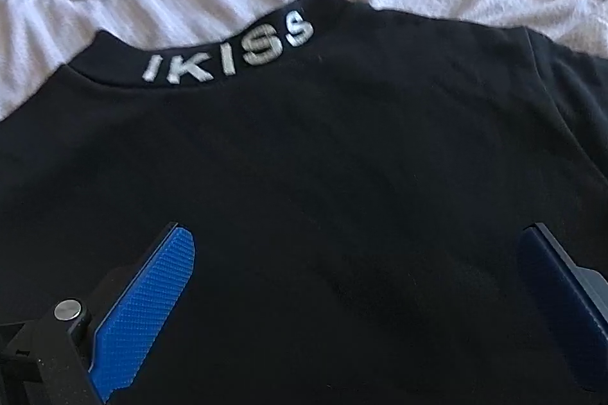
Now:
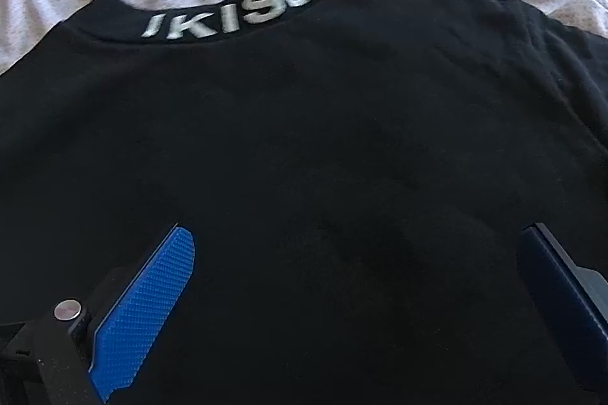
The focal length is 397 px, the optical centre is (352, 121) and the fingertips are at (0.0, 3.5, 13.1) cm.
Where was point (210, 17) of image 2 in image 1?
[209, 60]
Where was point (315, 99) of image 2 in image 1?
[315, 143]
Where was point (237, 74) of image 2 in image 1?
[238, 116]
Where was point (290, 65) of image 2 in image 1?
[290, 105]
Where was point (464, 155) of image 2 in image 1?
[466, 198]
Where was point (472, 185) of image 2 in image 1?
[473, 229]
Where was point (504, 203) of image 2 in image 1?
[506, 246]
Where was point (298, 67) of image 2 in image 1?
[298, 108]
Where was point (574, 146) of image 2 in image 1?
[579, 183]
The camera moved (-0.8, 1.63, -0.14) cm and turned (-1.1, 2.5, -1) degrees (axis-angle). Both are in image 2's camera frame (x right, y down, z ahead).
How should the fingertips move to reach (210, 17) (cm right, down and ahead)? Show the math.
Match in image 1: (209, 60)
Lens distortion: too large to triangulate
Depth by eye ≈ 19.3 cm
Right of the camera ≈ -7.4 cm
Down from the camera ≈ -5.4 cm
Offset = (right, down, depth) − fingertips = (-7.4, -5.4, 19.3) − (0.0, 3.5, 13.1) = (-7.4, -8.9, 6.2) cm
Between the fingers? no
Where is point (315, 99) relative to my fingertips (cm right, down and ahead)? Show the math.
Match in image 1: (315, 143)
Lens distortion: small
Without the rotation = (315, 143) rotated by (1.1, -2.5, 1) degrees = (297, 135)
Disparity in y = 135 − 99 = 36 px
Pixels from centre = 135 − 121 = 14 px
Depth = (focal length × move down − pixels from centre × move ahead) ÷ disparity = (397 × 1.63 − 14 × (-0.14)) ÷ 36 = (647.11 − (-1.96)) ÷ 36 = 649.07 ÷ 36 = 18.0 cm
Right of the camera = (x − centre x) × depth ÷ focal length = (315 − 352) × 18.0 ÷ 397 = -1.7 cm
Down from the camera = (y − centre y) × depth ÷ focal length = (99 − 121) × 18.0 ÷ 397 = -1.0 cm
Offset = (right, down, depth) − fingertips = (-1.7, -1.0, 18.0) − (0.0, 3.5, 13.1) = (-1.7, -4.5, 4.9) cm
Between the fingers? no
